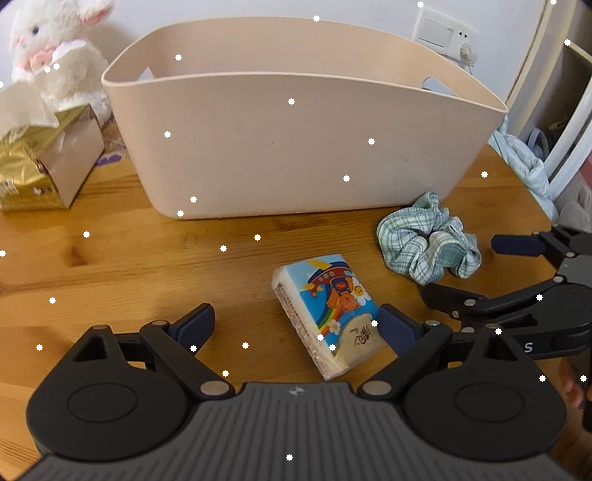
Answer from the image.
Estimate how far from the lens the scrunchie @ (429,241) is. I'd say 183 millimeters.
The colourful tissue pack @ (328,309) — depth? Around 137 millimeters.
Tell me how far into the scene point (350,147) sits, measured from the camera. It's 153 millimeters away.
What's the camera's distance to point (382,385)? About 61 millimeters from the camera.
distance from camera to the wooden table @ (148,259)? The camera is 178 millimeters from the wooden table @ (148,259).
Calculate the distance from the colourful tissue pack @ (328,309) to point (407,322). Around 42 millimeters, point to point.
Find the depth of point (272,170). The camera is 161 millimeters from point (272,170).
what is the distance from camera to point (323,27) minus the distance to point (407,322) Point (323,27) is 130 millimeters farther back.
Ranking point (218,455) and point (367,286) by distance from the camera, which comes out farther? Probably point (367,286).
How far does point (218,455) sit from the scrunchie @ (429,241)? About 186 millimeters, straight-line.
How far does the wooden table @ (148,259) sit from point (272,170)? The distance is about 109 millimeters.
